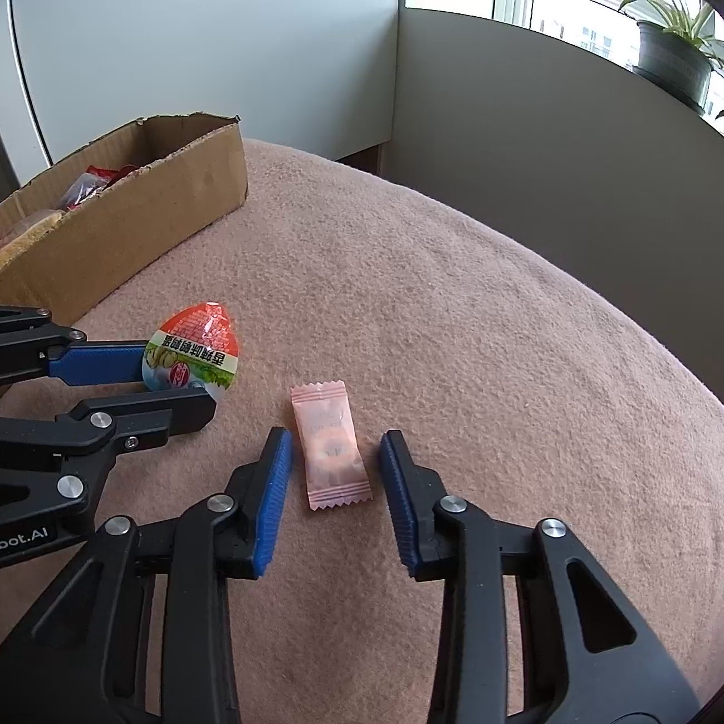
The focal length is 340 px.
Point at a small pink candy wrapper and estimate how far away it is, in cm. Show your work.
Pixel: (334, 463)
Endpoints: (303, 448), (356, 438)
Apparent size = √((356 − 303)² + (448 − 438)²) = 54 px
True size ≈ 1.9 cm
Depth = focal length × true size ÷ apparent size = 340 × 1.9 ÷ 54 = 12.0 cm
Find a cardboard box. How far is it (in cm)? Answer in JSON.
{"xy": [189, 182], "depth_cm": 17.4}
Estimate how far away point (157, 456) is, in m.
0.119
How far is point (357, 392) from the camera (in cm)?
13.7
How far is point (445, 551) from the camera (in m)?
0.064
